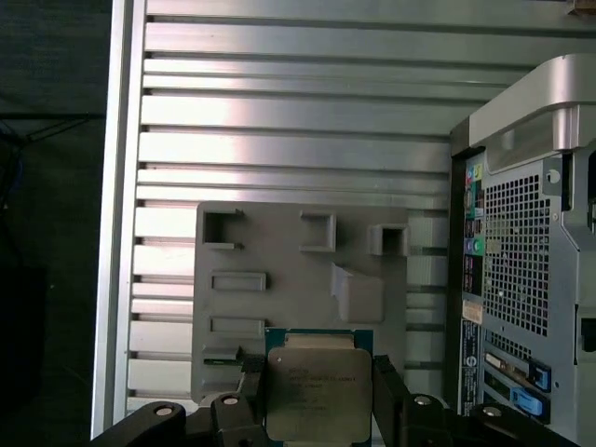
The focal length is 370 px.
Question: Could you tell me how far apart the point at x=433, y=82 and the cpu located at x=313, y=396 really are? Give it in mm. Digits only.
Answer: 359

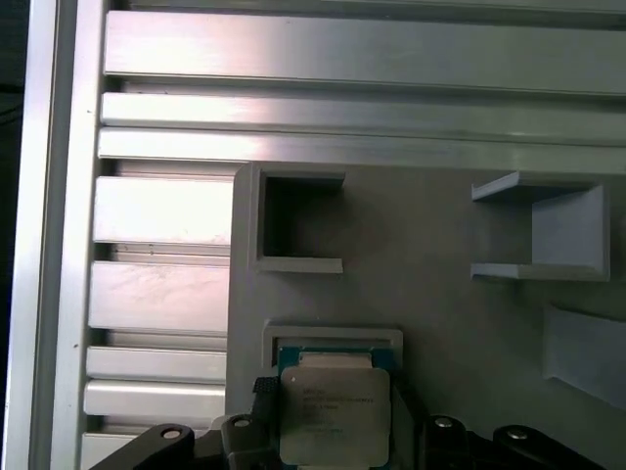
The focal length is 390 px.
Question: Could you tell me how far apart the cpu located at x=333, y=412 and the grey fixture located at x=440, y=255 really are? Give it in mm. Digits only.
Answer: 81

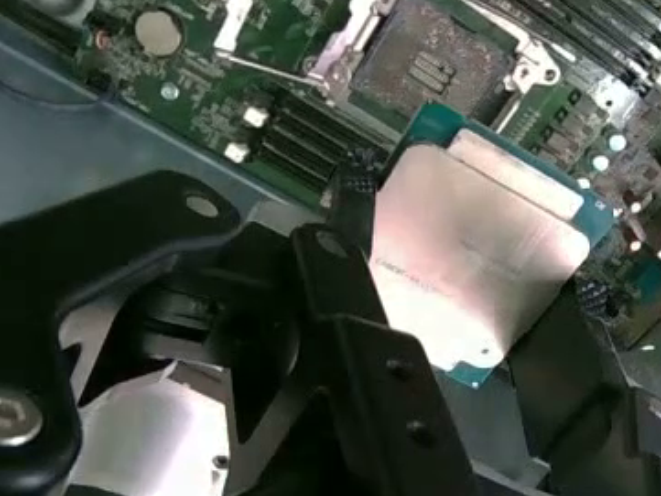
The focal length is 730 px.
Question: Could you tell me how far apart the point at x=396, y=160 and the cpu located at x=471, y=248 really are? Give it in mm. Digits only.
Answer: 22

